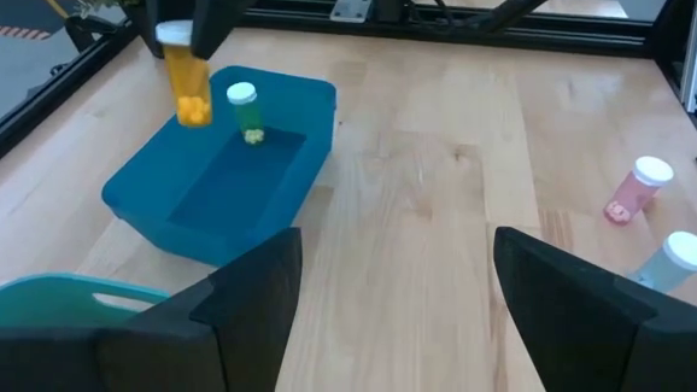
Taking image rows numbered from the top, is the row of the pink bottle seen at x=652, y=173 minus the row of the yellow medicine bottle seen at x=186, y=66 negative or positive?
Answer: positive
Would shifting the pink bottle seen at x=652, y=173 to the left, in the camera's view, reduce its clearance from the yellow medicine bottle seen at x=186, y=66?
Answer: yes
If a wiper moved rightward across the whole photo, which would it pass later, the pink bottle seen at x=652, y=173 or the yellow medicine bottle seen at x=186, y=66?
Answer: the pink bottle
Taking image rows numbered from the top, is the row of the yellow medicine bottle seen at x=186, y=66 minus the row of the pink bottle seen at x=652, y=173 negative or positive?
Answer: negative
